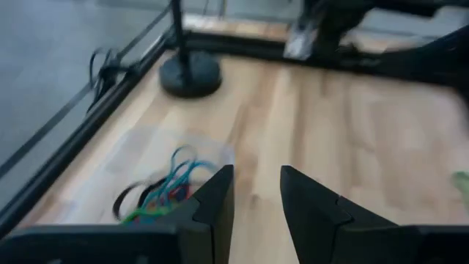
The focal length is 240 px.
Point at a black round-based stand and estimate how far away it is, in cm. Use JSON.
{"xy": [194, 83], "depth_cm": 43.8}
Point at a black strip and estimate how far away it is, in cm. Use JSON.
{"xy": [13, 212], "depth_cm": 28.7}
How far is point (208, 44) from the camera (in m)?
0.553
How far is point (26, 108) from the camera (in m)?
1.674
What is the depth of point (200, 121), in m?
0.411
